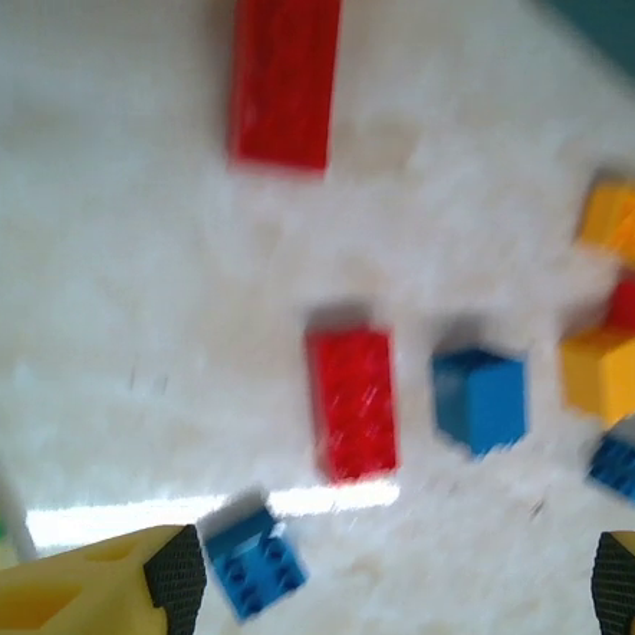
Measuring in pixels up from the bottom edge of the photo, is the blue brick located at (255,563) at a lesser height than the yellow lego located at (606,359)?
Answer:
Yes
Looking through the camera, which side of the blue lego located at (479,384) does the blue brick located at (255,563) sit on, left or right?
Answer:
Left
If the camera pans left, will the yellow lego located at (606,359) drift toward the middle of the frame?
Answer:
No
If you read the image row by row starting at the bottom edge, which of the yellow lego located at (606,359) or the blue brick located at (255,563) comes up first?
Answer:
The blue brick
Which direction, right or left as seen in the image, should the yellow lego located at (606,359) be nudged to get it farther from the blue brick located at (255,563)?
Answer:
Right
